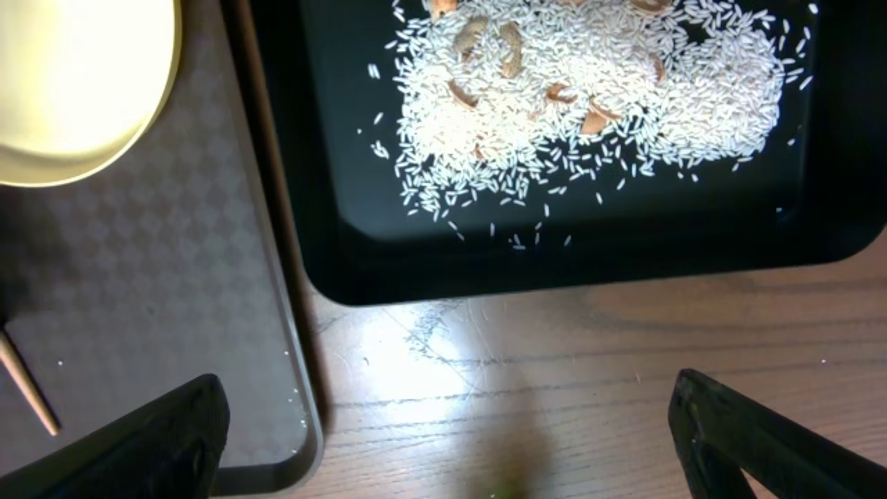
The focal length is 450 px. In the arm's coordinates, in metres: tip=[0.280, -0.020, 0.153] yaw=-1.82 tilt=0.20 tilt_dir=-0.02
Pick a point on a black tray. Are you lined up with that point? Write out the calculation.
Black tray: pixel (793, 212)
Where the gripper would land: (454, 241)
Gap right in the picture ~ 0.182 m
Gap up in the picture ~ 0.020 m
Picture right, in the arm's axes = (cos(yaw), sin(yaw)) = (cos(-1.82), sin(-1.82)) = (-0.247, -0.969)
Picture up, in the arm's axes = (-sin(yaw), cos(yaw)) = (0.969, -0.247)
Move = gap right * picture right + gap up * picture up = 0.182 * (-0.247, -0.969) + 0.020 * (0.969, -0.247) = (-0.026, -0.181) m
New position = tip + move = (0.280, -0.020) + (-0.026, -0.181) = (0.254, -0.201) m
Length of the move = sqrt((-0.026)**2 + (-0.181)**2) = 0.183 m
Lined up (within 0.02 m)? 0.183 >= 0.02, so no
